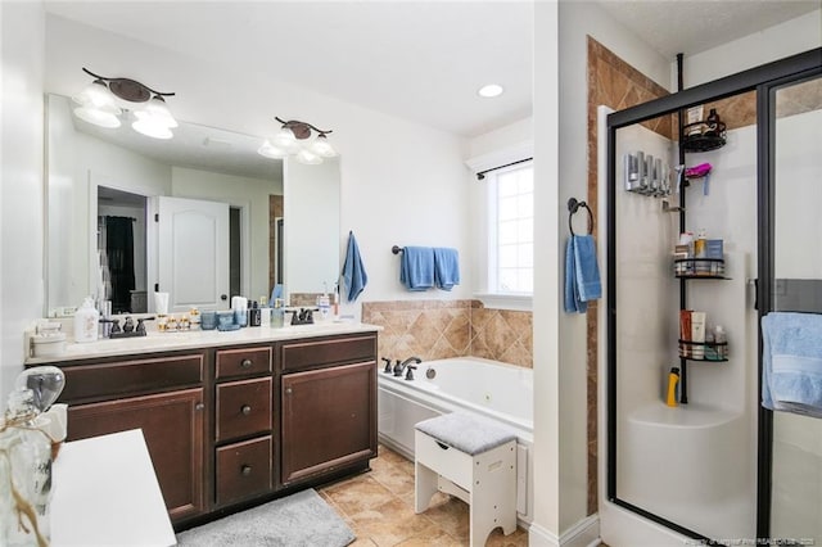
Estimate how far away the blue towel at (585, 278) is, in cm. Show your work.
Edge pixels: (583, 234), (582, 313)
Real size ≈ 34.1 cm
Size in pixels = √((583 - 582)² + (313 - 234)²) = 79 px
Focal length ≈ 400 px
Depth = focal length × real size / size in pixels = 400 × 34.1 / 79 = 172.7 cm
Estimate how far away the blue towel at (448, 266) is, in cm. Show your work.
Edge pixels: (446, 247), (448, 291)
Real size ≈ 37.6 cm
Size in pixels = √((448 - 446)² + (291 - 247)²) = 44 px
Depth = focal length × real size / size in pixels = 400 × 37.6 / 44 = 341.8 cm
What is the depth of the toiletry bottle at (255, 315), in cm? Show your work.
Edge pixels: (254, 300), (254, 326)
Real size ≈ 17.0 cm
Size in pixels = 326 - 300 = 26 px
Depth = focal length × real size / size in pixels = 400 × 17.0 / 26 = 261.5 cm
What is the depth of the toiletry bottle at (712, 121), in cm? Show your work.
Edge pixels: (713, 108), (712, 135)
Real size ≈ 14.7 cm
Size in pixels = √((713 - 712)² + (135 - 108)²) = 27 px
Depth = focal length × real size / size in pixels = 400 × 14.7 / 27 = 217.8 cm
